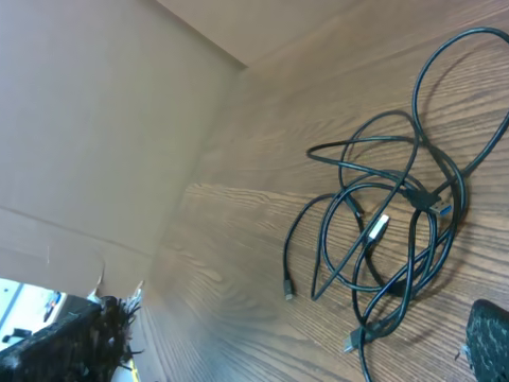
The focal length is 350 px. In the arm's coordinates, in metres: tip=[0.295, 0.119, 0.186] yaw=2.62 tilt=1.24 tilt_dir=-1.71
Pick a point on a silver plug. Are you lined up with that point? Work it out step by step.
Silver plug: at (376, 225)
Spot straight below the gripper: right of the picture
Error right in the picture ≈ -0.103 m
Error up in the picture ≈ 0.155 m
Picture right, in the arm's axes = (cos(yaw), sin(yaw)) = (cos(2.62), sin(2.62)) = (-0.867, 0.498)
Picture up, in the arm's axes = (-sin(yaw), cos(yaw)) = (-0.498, -0.867)
Move = error right × picture right + error up × picture up = -0.103 × (-0.867, 0.498) + 0.155 × (-0.498, -0.867) = (0.012, -0.186) m
Goal = tip + move = (0.295, 0.119) + (0.012, -0.186) = (0.307, -0.067) m
Distance to move = √(0.012² + (-0.186)²) = 0.186 m
Lined up (within 0.02 m)? 0.186 ≥ 0.02, so no
